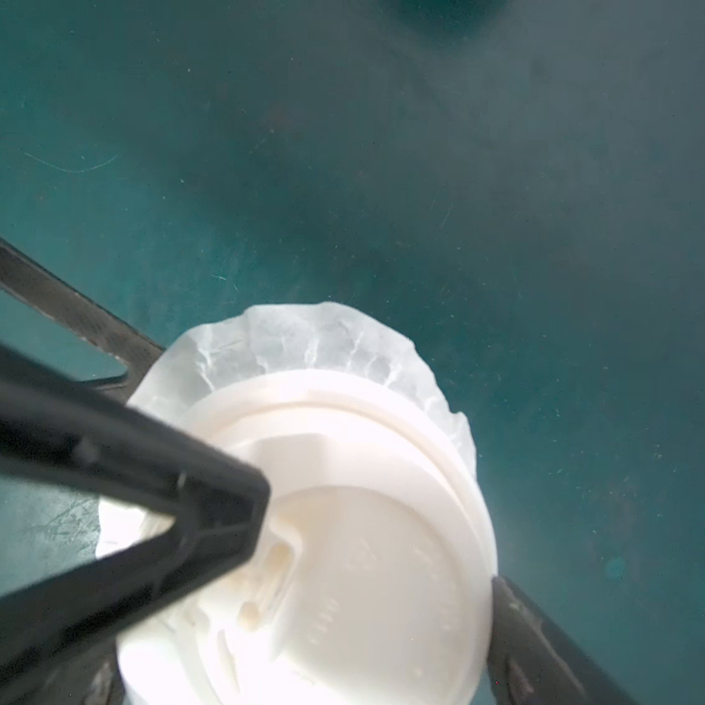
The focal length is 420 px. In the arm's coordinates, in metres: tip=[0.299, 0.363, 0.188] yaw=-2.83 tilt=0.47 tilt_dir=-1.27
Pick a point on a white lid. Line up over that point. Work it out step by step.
White lid: at (327, 649)
Where the gripper would land: (295, 613)
Gap right in the image: about 0.007 m
Gap up in the image: about -0.008 m
Image right, in the arm's axes = (cos(yaw), sin(yaw)) = (cos(-2.83), sin(-2.83)) = (-0.952, -0.307)
Image up, in the arm's axes = (-sin(yaw), cos(yaw)) = (0.307, -0.952)
Move = gap right * image right + gap up * image up = 0.007 * (-0.952, -0.307) + (-0.008) * (0.307, -0.952) = (-0.009, 0.005) m
Target = tip + move = (0.299, 0.363) + (-0.009, 0.005) = (0.290, 0.368) m
Length of the move = sqrt((-0.009)^2 + 0.005^2) = 0.010 m
Lined up before the move (within 0.02 m)? 0.010 < 0.02, so yes
